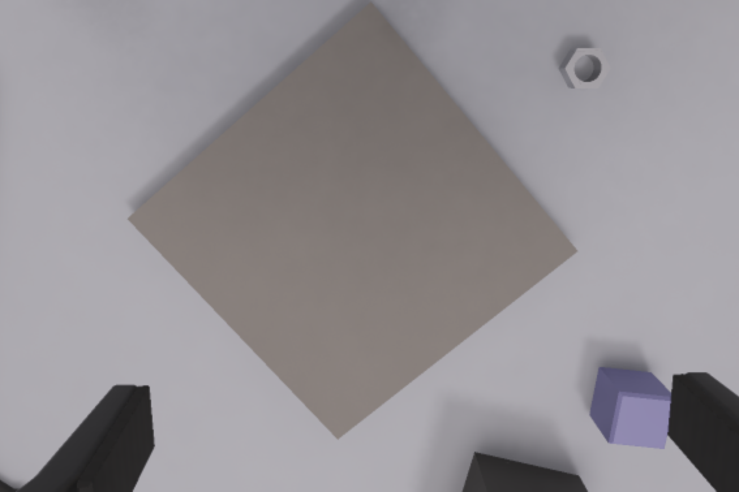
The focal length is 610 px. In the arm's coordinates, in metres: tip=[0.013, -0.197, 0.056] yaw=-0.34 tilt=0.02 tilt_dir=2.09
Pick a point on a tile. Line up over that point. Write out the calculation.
Tile: pixel (353, 225)
Spot straight below the gripper: (382, 234)
Gap right in the image ≈ -0.010 m
Gap up in the image ≈ 0.003 m
Image right, in the arm's axes = (cos(yaw), sin(yaw)) = (cos(-0.34), sin(-0.34)) = (0.943, -0.333)
Image up, in the arm's axes = (-sin(yaw), cos(yaw)) = (0.333, 0.943)
Move = gap right × image right + gap up × image up = -0.010 × (0.943, -0.333) + 0.003 × (0.333, 0.943) = (-0.008, 0.006) m
Goal = tip + move = (0.013, -0.197) + (-0.008, 0.006) = (0.005, -0.191) m
Distance to move = √((-0.008)² + 0.006²) = 0.010 m
Already lined up (within 0.02 m)? 0.010 < 0.02, so yes
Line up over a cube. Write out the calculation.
Cube: pixel (631, 408)
Spot straight below the gripper: (382, 234)
Gap right in the image ≈ 0.082 m
Gap up in the image ≈ -0.059 m
Image right, in the arm's axes = (cos(yaw), sin(yaw)) = (cos(-0.34), sin(-0.34)) = (0.943, -0.333)
Image up, in the arm's axes = (-sin(yaw), cos(yaw)) = (0.333, 0.943)
Move = gap right × image right + gap up × image up = 0.082 × (0.943, -0.333) + (-0.059) × (0.333, 0.943) = (0.058, -0.083) m
Goal = tip + move = (0.013, -0.197) + (0.058, -0.083) = (0.071, -0.280) m
Distance to move = √(0.058² + (-0.083)²) = 0.101 m
Already lined up (within 0.02 m)? 0.101 ≥ 0.02, so no
